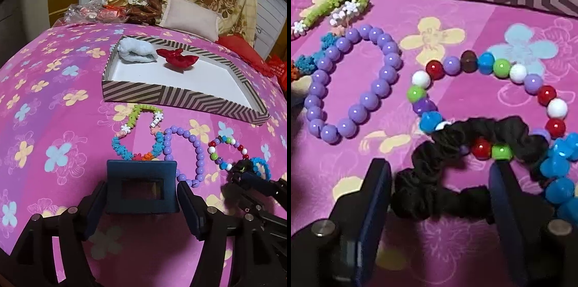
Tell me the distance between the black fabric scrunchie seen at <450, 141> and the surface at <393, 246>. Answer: 2.0 inches.
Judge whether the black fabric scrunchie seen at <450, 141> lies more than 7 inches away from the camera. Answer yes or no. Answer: No.
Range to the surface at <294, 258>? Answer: 2.7 inches.
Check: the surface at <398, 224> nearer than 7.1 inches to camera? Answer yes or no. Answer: Yes.
